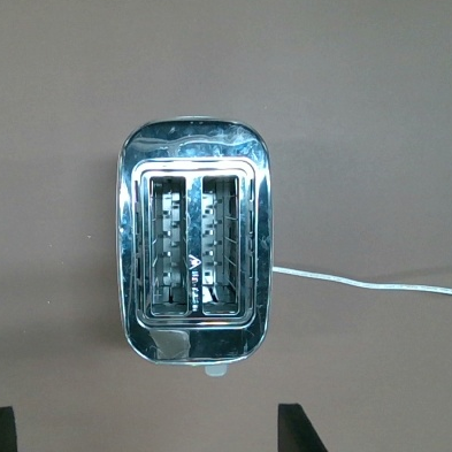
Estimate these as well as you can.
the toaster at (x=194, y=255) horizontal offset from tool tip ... Right by 1.2 inches
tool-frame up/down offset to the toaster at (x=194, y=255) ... Up by 0.9 inches
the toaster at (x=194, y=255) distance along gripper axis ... 11.0 inches
